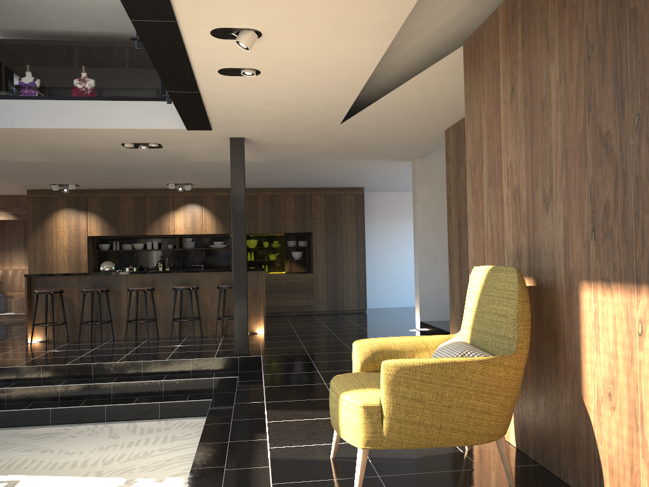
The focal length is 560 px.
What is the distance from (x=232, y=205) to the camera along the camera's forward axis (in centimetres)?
696

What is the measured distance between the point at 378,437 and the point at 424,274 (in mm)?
6337

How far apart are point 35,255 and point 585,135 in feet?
36.7

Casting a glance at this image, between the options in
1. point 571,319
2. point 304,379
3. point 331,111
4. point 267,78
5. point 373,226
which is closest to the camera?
point 571,319

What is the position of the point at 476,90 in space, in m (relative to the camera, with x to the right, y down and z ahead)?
(1.04, -1.09, 3.83)

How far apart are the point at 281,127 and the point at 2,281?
32.3 ft

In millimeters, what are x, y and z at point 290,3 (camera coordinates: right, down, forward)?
(-203, -1486, 3373)

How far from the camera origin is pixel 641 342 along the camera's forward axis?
7.38ft

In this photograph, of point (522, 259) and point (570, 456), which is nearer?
point (570, 456)

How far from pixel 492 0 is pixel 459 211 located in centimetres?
272

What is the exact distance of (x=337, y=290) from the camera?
39.5 feet

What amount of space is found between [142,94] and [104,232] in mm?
16748

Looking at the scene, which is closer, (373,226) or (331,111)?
(331,111)

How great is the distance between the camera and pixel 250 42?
3.77 metres

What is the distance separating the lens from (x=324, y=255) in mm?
12008

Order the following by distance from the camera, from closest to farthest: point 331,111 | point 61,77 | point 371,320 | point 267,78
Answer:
1. point 267,78
2. point 331,111
3. point 371,320
4. point 61,77

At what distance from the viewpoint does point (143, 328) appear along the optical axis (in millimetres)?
8739

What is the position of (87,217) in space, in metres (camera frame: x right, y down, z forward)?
(-4.81, -0.68, 11.42)

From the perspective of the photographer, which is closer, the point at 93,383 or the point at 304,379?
the point at 304,379

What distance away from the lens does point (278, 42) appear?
396 centimetres

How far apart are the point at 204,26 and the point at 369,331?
19.7ft

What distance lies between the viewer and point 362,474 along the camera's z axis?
2640 mm

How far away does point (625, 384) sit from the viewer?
2353 millimetres
